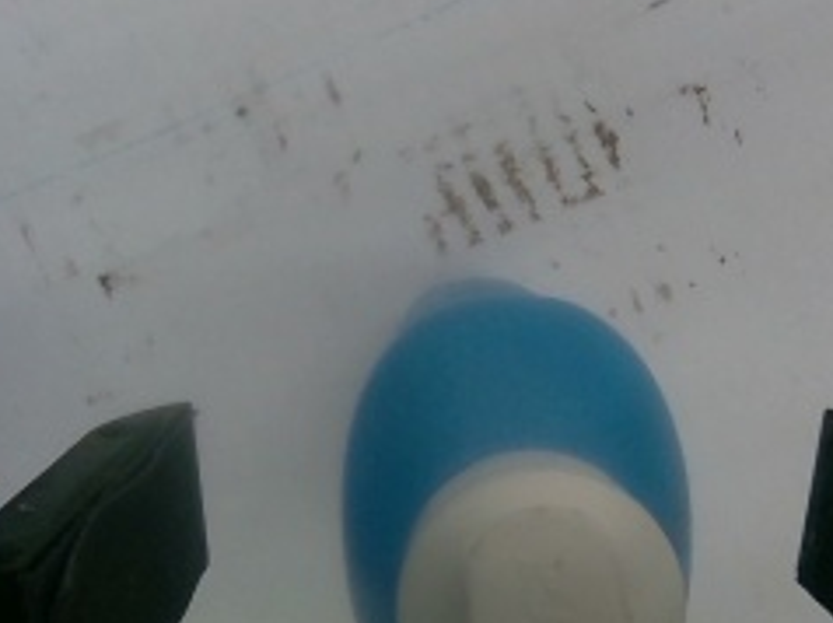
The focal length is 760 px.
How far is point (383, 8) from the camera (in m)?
0.25
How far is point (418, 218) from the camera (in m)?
0.26
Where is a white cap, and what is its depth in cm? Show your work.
Position in the image: (544, 586)
Opposite edges: (400, 598), (684, 598)
Span in the image = 684 − 400 = 284 px
Physical span ≈ 3.1 cm
Distance from the camera = focal length × physical span / span in the image = 760 × 3.1 / 284 = 8.3 cm
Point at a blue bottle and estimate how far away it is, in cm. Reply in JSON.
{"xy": [519, 516], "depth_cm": 7.9}
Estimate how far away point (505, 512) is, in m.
0.08
